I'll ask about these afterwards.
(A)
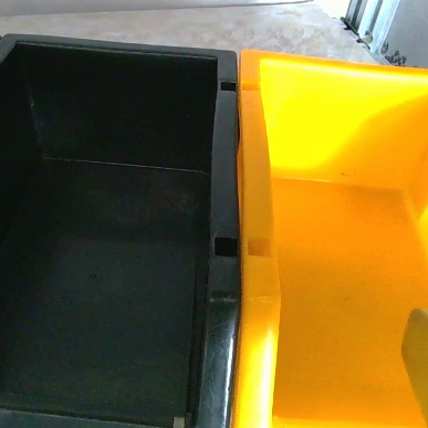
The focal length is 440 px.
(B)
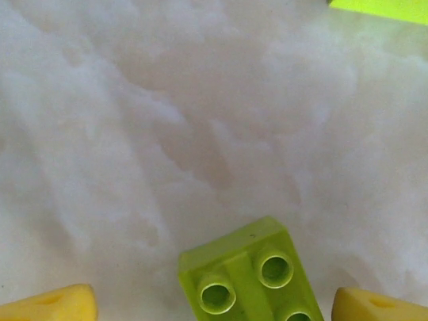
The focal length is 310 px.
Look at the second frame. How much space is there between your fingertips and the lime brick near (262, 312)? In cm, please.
1.8
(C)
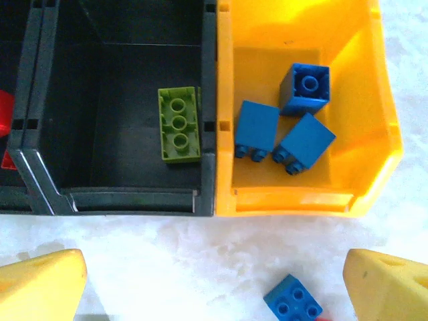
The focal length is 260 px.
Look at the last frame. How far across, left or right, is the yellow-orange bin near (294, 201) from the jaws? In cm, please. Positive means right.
+6.1
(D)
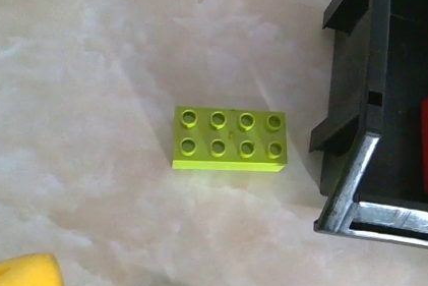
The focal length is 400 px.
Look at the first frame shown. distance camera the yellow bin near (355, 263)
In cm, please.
22.2
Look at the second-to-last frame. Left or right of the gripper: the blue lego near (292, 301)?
right
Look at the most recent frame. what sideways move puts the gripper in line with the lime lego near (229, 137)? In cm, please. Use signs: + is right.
-1.8
